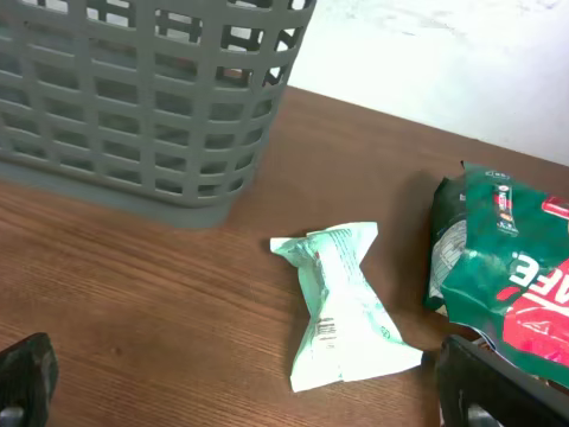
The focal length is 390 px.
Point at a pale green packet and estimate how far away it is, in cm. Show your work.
Pixel: (341, 305)
Edges: (330, 228), (358, 380)
Size in the image = sqrt((358 - 330)^2 + (380 - 228)^2) = 155 px
Physical size: about 10.3 cm
Depth = focal length * physical size / size in the image = 390 * 10.3 / 155 = 25.9 cm
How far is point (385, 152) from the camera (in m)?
0.50
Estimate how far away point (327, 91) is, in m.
0.59
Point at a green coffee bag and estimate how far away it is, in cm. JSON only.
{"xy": [535, 279], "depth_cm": 26.6}
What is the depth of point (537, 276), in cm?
26.6
